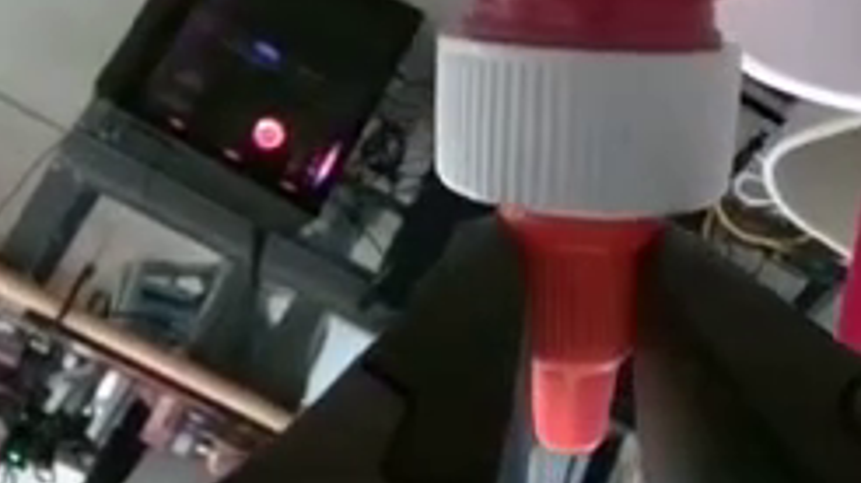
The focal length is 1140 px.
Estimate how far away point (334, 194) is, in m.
2.324
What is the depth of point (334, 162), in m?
2.294
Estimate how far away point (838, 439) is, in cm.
6.5
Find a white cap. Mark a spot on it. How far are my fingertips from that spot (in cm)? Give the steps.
Where the fingertips would meet: pixel (583, 285), depth ≈ 11.0 cm
White cap: pixel (582, 131), depth ≈ 9.1 cm
Forward = object depth - fingertip depth = 9.1 - 11.0 = -1.9 cm
Right of the fingertips ≈ -0.2 cm
Down from the fingertips ≈ -1.6 cm
Straight-line distance = sqrt(forward^2 + right^2 + down^2) = sqrt((-1.9)^2 + (-0.2)^2 + (-1.6)^2) = 2.5 cm
